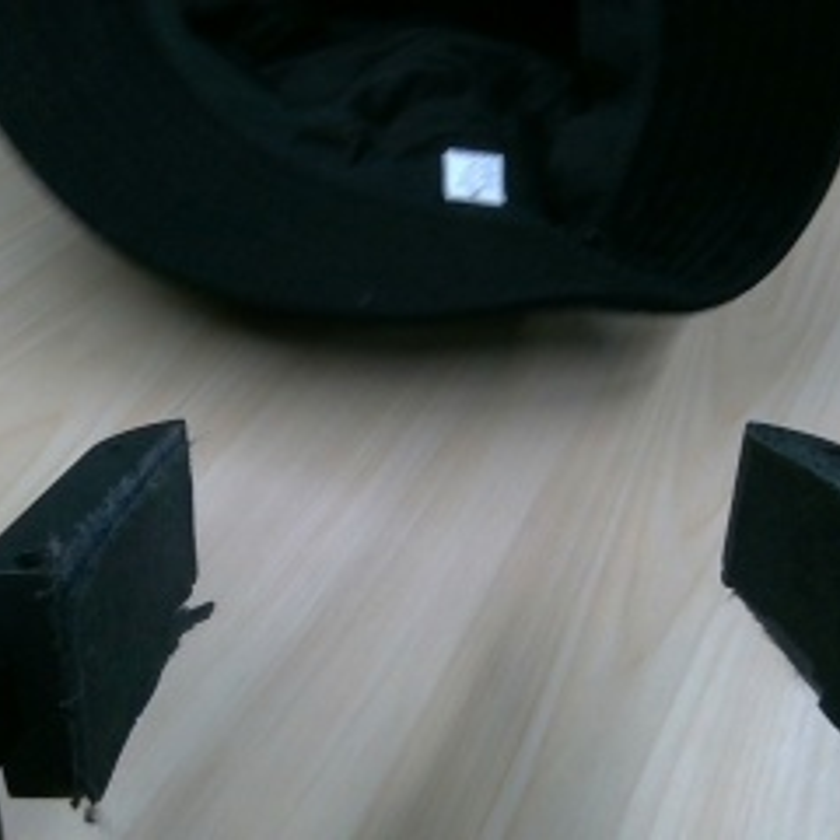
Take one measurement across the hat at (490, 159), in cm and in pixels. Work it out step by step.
Actual size ≈ 21.7 cm
Opposite edges: (26, 159), (838, 159)
Size in the image = 838 - 26 = 812 px
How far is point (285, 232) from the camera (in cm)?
21.4
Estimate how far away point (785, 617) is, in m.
0.087
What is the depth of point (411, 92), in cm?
30.0
